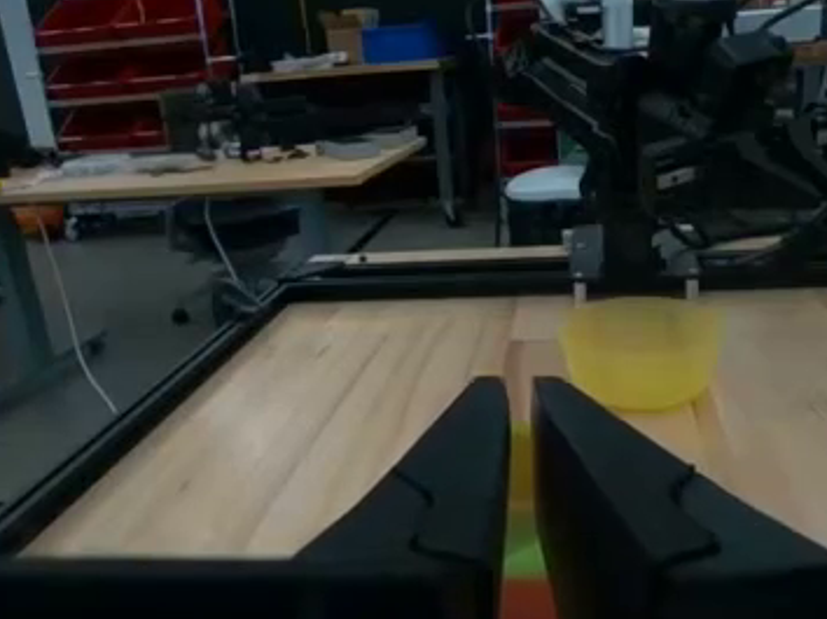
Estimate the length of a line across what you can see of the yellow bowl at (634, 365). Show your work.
True span ≈ 11.2 cm
Edge pixels: (564, 353), (718, 353)
Span in pixels = 718 - 564 = 154 px
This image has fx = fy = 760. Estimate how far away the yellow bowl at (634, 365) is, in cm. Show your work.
Depth = focal length · true span / span in pixels = 760 · 11.2 / 154 = 55.3 cm
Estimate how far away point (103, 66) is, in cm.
495.8
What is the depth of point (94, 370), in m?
2.948
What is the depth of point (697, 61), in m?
0.605
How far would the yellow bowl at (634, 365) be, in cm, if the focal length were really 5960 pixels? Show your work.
Depth = focal length · true span / span in pixels = 5960 · 11.2 / 154 = 433.5 cm
